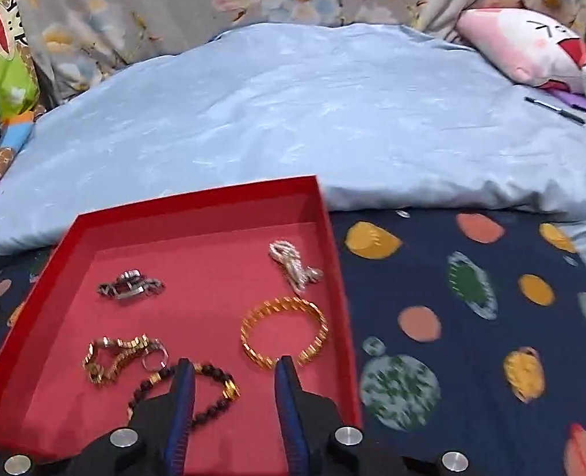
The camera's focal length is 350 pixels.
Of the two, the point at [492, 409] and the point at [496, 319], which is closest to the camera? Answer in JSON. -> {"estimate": "point at [492, 409]"}
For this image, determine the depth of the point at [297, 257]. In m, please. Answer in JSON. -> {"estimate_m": 0.278}
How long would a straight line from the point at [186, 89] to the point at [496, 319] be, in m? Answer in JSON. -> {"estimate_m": 0.688}
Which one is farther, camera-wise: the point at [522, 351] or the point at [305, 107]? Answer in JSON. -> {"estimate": "point at [305, 107]"}
